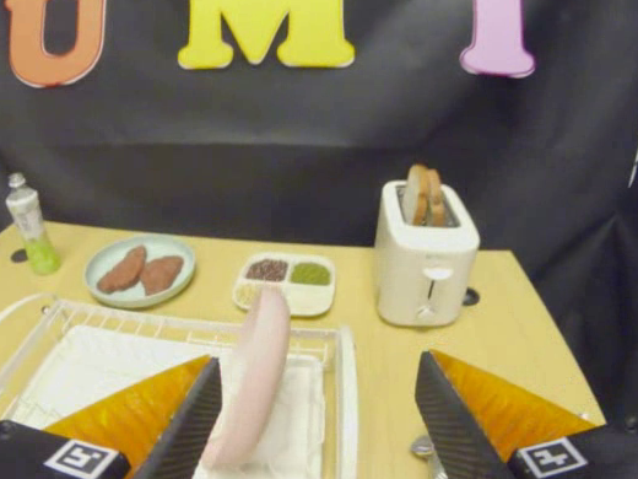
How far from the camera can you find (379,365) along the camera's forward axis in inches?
19.29

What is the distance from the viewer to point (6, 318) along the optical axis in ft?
1.529

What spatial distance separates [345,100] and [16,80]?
0.762 meters

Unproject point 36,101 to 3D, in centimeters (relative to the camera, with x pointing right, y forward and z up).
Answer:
(-64.1, 66.5, 33.8)

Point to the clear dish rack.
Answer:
(345, 394)

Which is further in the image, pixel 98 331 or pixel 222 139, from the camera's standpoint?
pixel 222 139

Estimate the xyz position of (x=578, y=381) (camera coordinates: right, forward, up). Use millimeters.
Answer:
(363, 434, -240)

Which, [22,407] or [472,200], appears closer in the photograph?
[22,407]

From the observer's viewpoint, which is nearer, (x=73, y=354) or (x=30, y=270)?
(x=73, y=354)

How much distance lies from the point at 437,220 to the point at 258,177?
39.7 centimetres

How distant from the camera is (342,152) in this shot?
0.765 m

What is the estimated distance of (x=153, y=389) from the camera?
111 mm

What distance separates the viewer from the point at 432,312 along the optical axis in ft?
1.775

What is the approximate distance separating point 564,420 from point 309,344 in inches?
17.73

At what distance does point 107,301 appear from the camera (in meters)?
0.536

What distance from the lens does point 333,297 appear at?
609 millimetres

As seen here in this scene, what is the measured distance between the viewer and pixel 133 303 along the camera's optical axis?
0.540 m

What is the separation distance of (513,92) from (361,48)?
0.338 metres
